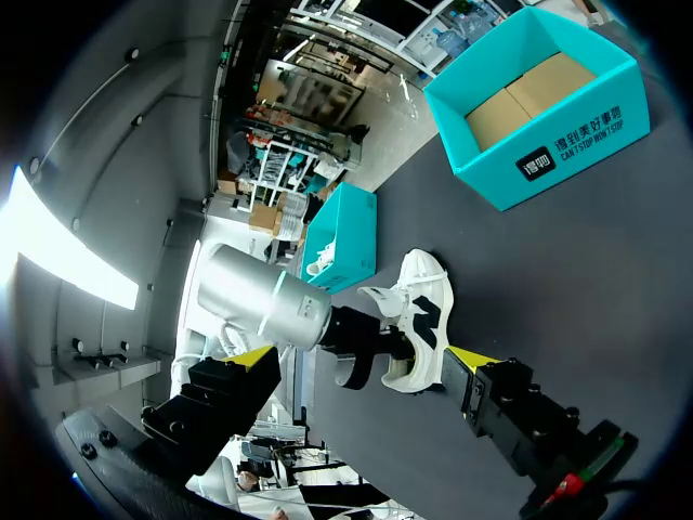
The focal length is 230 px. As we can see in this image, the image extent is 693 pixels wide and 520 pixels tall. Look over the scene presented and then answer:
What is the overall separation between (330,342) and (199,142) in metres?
4.344

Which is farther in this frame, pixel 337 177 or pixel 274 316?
pixel 337 177

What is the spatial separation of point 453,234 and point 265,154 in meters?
3.568

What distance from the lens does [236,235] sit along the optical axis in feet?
15.113

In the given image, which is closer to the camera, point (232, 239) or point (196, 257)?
point (196, 257)

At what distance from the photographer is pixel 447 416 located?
0.339 m

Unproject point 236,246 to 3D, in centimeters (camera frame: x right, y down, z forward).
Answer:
(-280.1, -45.9, 455.1)

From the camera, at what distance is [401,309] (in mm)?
384

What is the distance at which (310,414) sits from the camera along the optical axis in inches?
36.59

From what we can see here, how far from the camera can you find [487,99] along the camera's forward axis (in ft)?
1.210

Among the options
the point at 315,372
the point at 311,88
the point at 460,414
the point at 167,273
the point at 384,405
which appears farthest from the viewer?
the point at 311,88

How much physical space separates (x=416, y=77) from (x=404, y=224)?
9.746ft

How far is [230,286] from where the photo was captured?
0.245 metres

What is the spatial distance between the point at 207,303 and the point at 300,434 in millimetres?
2374

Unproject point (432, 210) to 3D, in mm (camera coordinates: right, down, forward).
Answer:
(170, -134, 515)

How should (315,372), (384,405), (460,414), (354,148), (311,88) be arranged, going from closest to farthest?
(460,414) → (384,405) → (315,372) → (354,148) → (311,88)

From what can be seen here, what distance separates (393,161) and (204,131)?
3300 millimetres

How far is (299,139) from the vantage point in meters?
2.883

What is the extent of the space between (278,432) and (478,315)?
2.354 metres

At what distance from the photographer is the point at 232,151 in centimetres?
265.5

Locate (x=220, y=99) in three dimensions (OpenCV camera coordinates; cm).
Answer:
(-228.3, -271.3, 238.4)

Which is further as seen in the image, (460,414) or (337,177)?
(337,177)

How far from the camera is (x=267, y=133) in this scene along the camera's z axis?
2.720 meters
